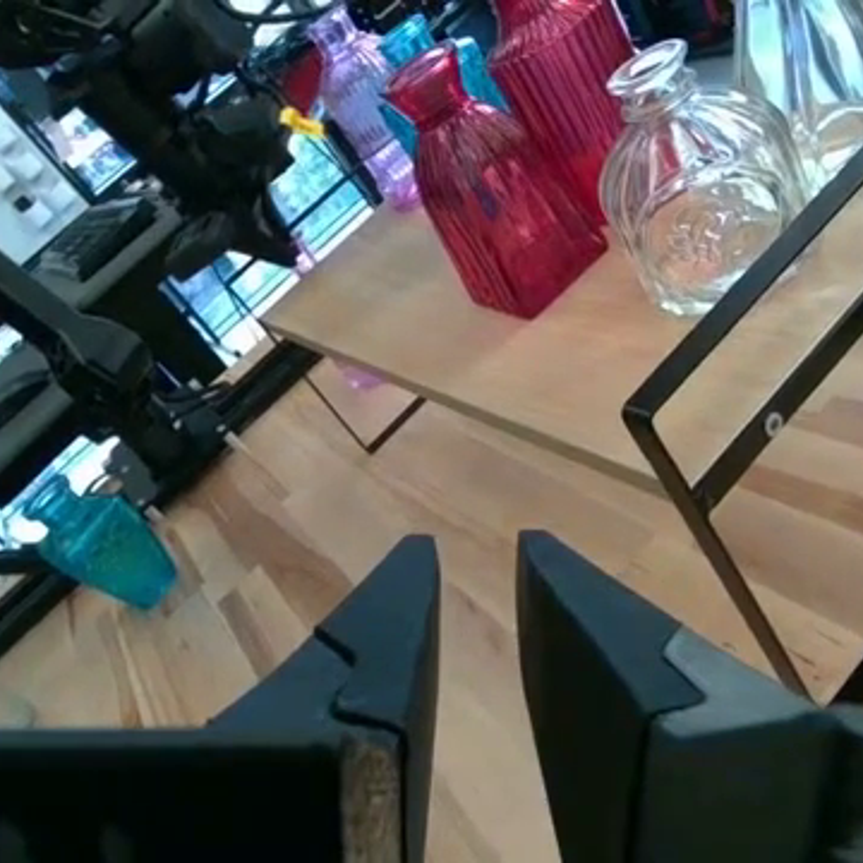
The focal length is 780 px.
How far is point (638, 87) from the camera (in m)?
0.25
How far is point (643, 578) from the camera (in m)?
0.40
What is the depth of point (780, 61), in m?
0.27
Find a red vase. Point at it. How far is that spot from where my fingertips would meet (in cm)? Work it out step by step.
Where the fingertips would meet: pixel (476, 565), depth ~ 10.9 cm
Red vase: pixel (521, 238), depth ~ 33.2 cm
Ahead = object depth - fingertip depth = 33.2 - 10.9 = 22.3 cm
Right of the fingertips ~ 4.1 cm
Down from the fingertips ~ -10.2 cm
Distance = sqrt(ahead**2 + right**2 + down**2) = sqrt(22.3**2 + 4.1**2 + (-10.2)**2) = 24.9 cm
